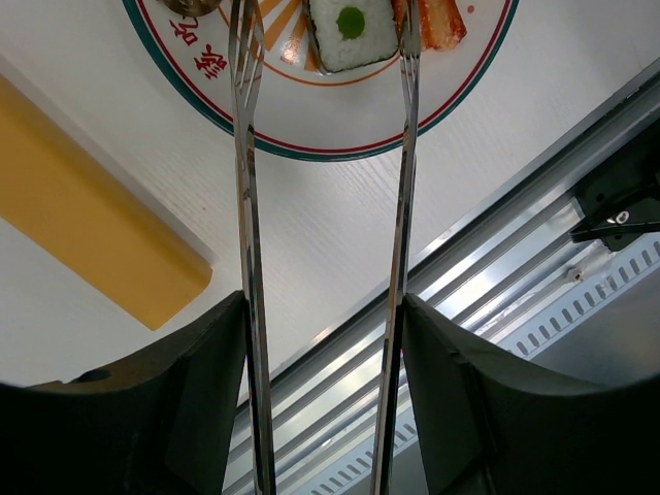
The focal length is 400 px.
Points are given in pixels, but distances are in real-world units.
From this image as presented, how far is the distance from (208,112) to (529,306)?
0.277 metres

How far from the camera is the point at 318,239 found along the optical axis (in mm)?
270

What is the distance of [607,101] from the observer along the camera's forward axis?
0.268 metres

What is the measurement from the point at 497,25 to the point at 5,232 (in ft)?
0.994

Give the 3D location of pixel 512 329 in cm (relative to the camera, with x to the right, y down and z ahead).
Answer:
(14.9, 6.4, 32.9)

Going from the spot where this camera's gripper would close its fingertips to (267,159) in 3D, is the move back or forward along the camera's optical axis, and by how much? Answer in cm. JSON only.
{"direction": "forward", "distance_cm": 9.4}

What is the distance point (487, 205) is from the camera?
29.4cm

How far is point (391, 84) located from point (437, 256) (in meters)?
0.132

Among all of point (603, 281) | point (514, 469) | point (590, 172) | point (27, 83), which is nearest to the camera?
point (514, 469)

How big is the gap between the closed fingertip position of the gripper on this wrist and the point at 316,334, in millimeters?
157

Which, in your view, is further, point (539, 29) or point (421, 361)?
point (539, 29)

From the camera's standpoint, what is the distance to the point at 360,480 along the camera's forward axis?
1.228ft

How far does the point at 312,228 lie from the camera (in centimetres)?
26.6

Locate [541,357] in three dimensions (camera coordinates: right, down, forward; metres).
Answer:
(0.184, 0.093, 0.348)

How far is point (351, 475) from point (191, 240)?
0.266m

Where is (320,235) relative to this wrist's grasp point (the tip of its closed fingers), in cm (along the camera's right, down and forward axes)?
(-0.6, -3.0, 11.9)

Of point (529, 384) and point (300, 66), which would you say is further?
point (300, 66)

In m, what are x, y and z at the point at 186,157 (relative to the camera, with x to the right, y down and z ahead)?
(-0.085, -0.055, 0.235)

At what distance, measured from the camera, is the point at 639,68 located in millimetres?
259

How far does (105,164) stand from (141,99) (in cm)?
4.3

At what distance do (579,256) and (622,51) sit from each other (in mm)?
143

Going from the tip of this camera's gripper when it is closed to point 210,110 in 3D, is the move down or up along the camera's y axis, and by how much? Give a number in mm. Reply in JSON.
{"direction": "up", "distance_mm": 92}

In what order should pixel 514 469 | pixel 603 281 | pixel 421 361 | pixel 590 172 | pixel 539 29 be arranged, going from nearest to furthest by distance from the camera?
pixel 514 469
pixel 421 361
pixel 539 29
pixel 590 172
pixel 603 281

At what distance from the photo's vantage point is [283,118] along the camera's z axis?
8.78 inches

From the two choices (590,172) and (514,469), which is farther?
(590,172)

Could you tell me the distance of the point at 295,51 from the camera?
216mm

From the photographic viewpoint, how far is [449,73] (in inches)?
8.83
